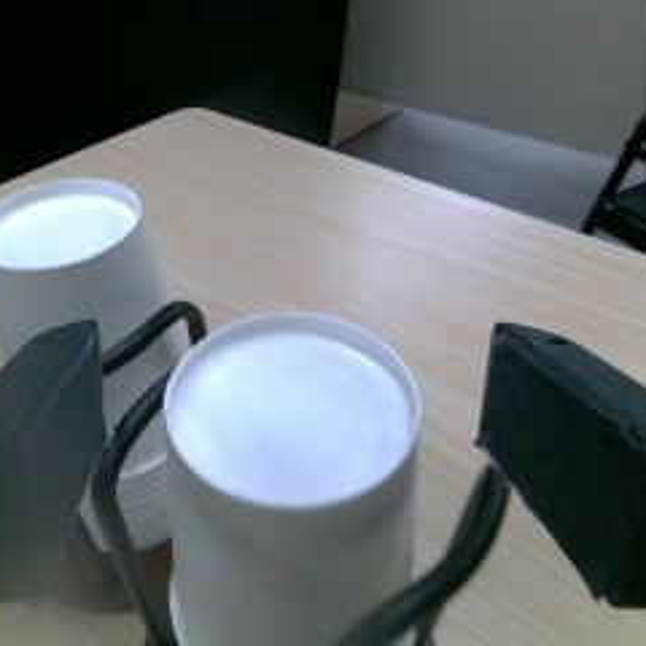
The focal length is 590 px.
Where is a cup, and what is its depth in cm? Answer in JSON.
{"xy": [292, 405], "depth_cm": 13.3}
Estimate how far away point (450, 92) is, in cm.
153.2
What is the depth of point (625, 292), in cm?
37.2
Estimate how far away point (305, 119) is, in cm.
136.4
